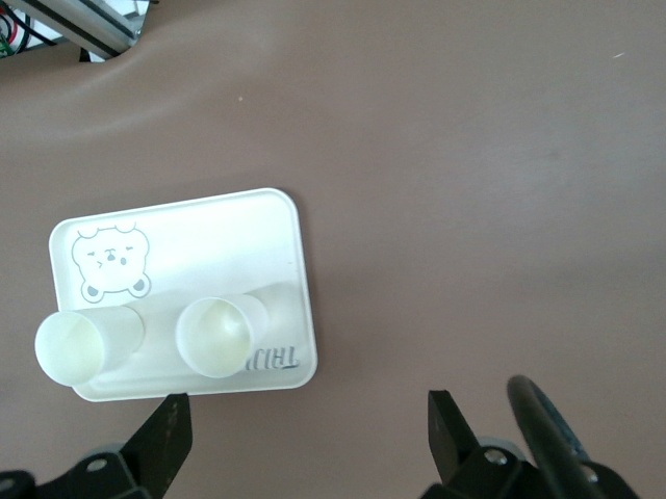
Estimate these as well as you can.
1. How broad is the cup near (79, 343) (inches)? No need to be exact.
3 inches.
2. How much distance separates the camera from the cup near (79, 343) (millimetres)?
410 millimetres.
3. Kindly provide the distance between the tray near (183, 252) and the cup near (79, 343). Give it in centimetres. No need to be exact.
14 centimetres.
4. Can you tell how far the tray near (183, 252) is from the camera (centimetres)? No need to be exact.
46 centimetres.
